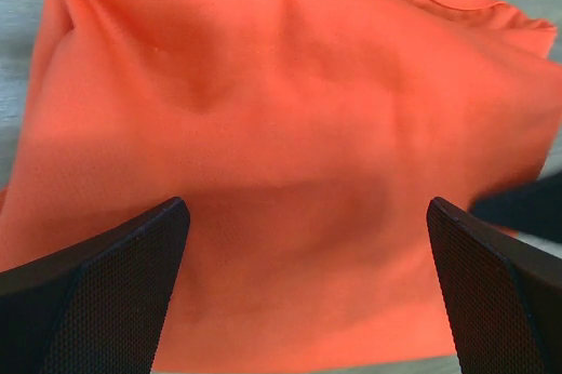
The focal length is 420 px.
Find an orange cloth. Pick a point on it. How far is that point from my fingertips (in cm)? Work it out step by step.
Where the fingertips would meet: at (304, 206), depth ~ 14.9 cm
Orange cloth: at (241, 58), depth ~ 15.8 cm
Forward = object depth - fingertip depth = 15.8 - 14.9 = 0.9 cm
Right of the fingertips ~ -2.4 cm
Down from the fingertips ~ -5.4 cm
Distance = sqrt(forward**2 + right**2 + down**2) = sqrt(0.9**2 + (-2.4)**2 + (-5.4)**2) = 6.0 cm
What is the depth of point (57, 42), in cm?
13.8
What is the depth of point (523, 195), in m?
0.203
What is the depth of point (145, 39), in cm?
14.5
